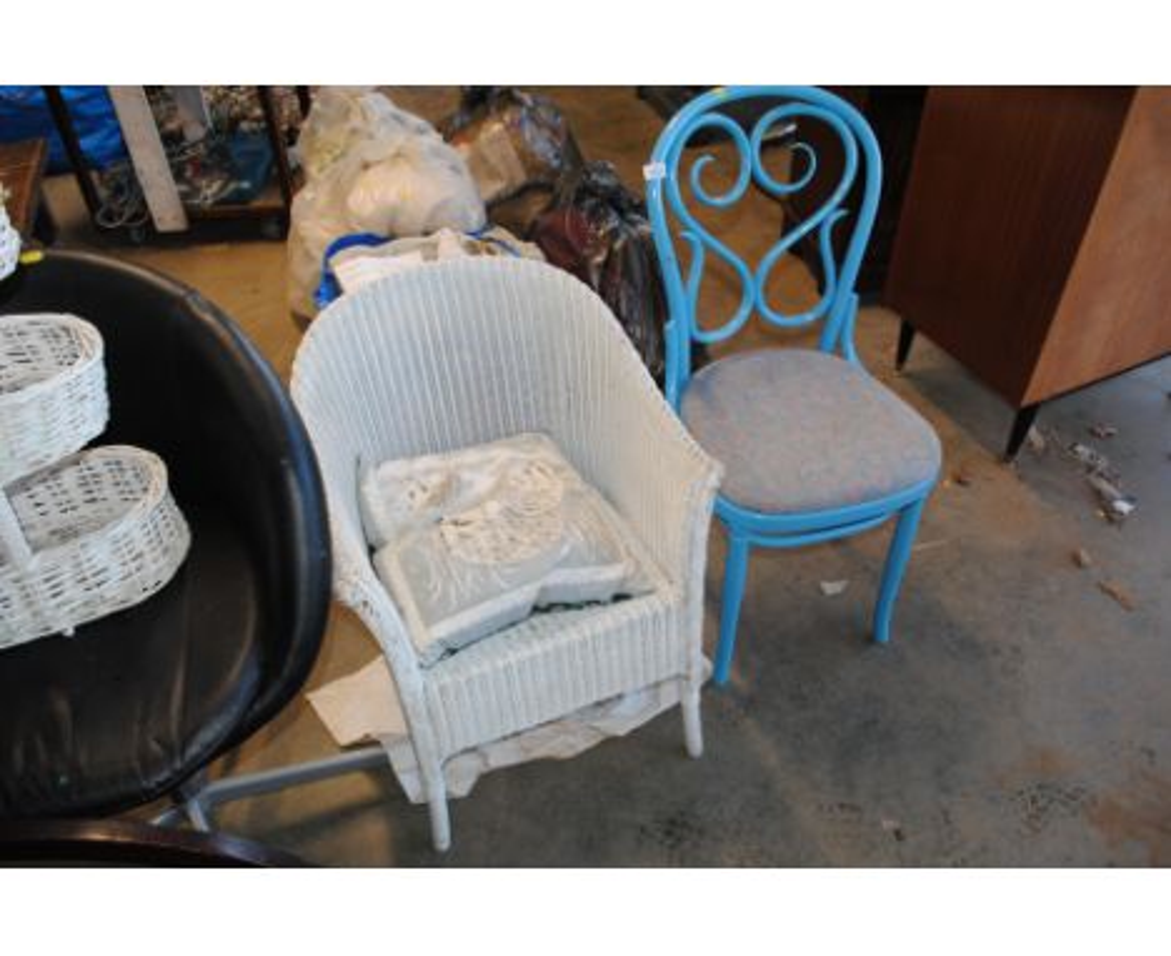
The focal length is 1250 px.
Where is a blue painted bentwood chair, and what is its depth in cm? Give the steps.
Pixel: (786, 399)
Edges: (741, 88), (876, 639)
Size in the image = √((876 − 741)² + (639 − 88)²) = 567 px
True size ≈ 83.0 cm
Depth = focal length × true size / size in the image = 1250 × 83.0 / 567 = 183.0 cm
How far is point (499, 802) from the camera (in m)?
1.824
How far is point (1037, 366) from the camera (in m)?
2.198
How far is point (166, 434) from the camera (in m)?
1.565
